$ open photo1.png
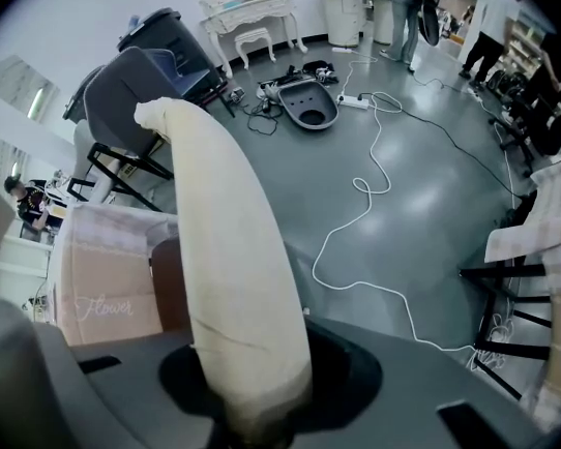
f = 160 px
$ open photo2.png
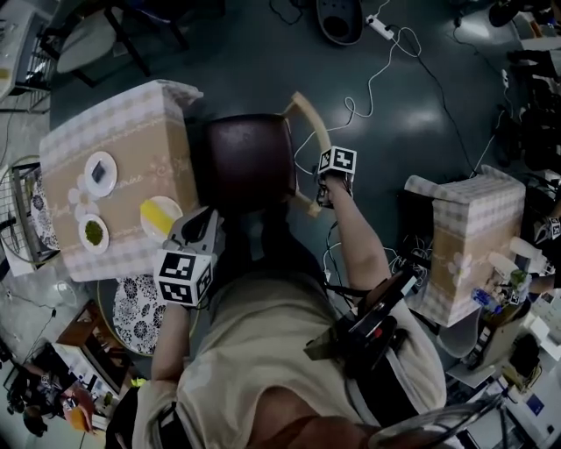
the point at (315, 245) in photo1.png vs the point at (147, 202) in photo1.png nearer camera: the point at (315, 245) in photo1.png
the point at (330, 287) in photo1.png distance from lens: 24.9 in
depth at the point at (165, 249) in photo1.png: 13.6 in
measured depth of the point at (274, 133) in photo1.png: 38.2 in
